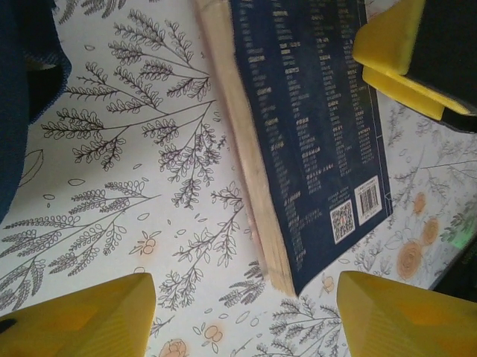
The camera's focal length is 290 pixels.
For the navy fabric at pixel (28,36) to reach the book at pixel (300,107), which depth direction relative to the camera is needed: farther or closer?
farther
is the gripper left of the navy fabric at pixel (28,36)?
no
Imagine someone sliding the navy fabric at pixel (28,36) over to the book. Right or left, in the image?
right
